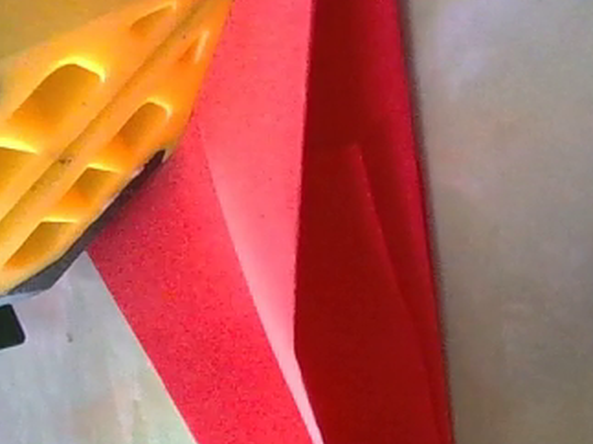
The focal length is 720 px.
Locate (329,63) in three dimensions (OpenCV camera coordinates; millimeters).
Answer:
(4, -18, 85)

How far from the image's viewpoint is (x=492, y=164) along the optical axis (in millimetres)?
73

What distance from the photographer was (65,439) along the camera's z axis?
198 mm

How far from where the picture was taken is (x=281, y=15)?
8.9 centimetres

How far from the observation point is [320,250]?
0.089 m

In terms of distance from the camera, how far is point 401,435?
8.5 cm

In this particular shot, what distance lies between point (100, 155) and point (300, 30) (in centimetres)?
3.6

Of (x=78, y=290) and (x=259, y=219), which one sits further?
(x=78, y=290)

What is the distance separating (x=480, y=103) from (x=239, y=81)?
0.037 metres

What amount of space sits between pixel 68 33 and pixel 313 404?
52 millimetres

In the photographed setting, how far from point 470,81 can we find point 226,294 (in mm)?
56

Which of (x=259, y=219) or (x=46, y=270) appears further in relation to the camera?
(x=46, y=270)

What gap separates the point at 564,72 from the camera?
65 millimetres

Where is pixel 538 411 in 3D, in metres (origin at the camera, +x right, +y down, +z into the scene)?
(0.026, 0.020, 0.073)

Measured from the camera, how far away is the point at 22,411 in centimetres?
22.6

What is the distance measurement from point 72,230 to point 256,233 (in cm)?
3.2

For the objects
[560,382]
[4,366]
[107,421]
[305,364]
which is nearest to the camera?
[560,382]

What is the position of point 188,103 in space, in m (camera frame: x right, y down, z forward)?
(-0.016, -0.017, 0.109)

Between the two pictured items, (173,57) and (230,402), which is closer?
(173,57)

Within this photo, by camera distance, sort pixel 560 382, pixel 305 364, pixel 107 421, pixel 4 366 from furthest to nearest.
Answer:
pixel 4 366, pixel 107 421, pixel 305 364, pixel 560 382

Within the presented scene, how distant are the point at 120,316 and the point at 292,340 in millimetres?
66

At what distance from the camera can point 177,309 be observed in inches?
4.97

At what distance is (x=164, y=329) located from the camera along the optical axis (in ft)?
0.429
